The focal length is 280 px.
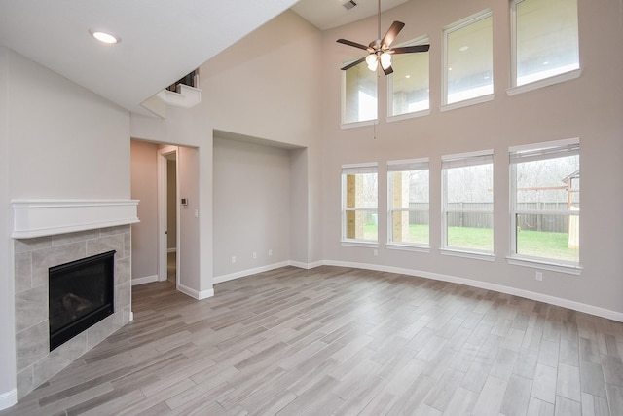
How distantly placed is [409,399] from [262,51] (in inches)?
214

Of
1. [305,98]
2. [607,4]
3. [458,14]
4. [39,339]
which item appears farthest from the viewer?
[305,98]

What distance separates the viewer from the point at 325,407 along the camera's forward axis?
200 centimetres

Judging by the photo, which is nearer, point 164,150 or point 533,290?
point 533,290

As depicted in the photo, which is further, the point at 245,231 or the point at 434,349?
the point at 245,231

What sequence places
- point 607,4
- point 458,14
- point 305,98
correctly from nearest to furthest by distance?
point 607,4, point 458,14, point 305,98

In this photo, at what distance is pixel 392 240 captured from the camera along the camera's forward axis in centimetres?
571

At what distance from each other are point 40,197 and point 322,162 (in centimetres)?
482

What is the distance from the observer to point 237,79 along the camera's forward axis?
15.4 ft

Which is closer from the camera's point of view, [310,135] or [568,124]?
[568,124]

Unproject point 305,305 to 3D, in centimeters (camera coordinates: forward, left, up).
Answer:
(393, 9, -136)

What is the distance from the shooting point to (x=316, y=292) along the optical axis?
14.7 ft

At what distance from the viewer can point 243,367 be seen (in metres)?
2.49

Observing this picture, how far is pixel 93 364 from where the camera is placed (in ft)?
8.39

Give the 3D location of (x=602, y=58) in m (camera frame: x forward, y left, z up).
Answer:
(3.51, -3.62, 1.86)

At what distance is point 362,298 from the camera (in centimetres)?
419

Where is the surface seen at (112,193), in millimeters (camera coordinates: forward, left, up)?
(3146, 2225, 163)

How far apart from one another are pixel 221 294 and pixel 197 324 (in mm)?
1058

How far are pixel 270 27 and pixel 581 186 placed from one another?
18.0 ft

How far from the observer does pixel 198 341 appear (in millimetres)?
2959

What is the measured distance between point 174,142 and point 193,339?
258cm

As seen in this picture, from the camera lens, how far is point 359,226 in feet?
20.3

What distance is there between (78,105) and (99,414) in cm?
262
